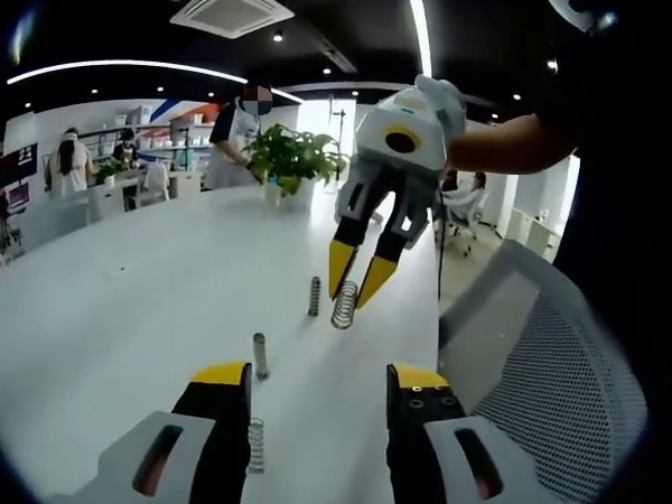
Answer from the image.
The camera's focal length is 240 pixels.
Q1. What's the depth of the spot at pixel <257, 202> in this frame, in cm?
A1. Close to 98.7 cm.

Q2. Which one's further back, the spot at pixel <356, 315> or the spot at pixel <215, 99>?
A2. The spot at pixel <215, 99>, by depth.

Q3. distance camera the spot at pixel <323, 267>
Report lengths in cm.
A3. 47.1 cm, roughly.

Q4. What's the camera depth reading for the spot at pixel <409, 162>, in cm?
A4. The spot at pixel <409, 162> sits about 17.9 cm away.

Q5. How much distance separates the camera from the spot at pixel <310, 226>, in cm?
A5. Somewhere near 70.9 cm.

